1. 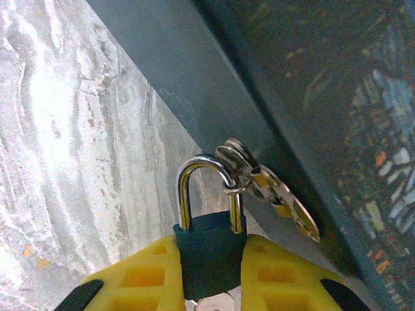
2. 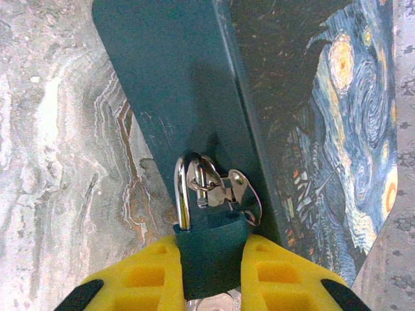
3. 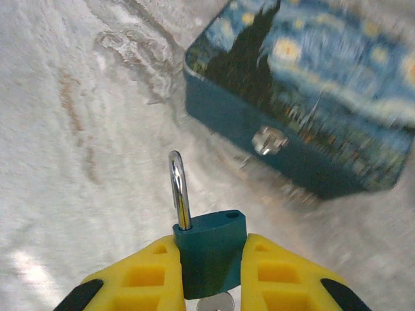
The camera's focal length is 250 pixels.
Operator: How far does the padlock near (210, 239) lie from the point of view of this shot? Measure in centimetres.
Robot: 7.9 cm
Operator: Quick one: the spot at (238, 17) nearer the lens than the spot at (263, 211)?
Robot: yes
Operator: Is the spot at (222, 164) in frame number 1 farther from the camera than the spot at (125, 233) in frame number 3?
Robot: no
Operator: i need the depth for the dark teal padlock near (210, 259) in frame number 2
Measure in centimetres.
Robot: 7.6 cm
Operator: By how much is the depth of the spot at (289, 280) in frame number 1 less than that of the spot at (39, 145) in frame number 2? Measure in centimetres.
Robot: 3.4 cm
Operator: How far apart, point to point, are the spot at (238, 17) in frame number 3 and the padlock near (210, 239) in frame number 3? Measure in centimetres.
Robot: 18.0 cm
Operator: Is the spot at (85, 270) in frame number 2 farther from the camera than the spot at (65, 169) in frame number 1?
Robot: yes
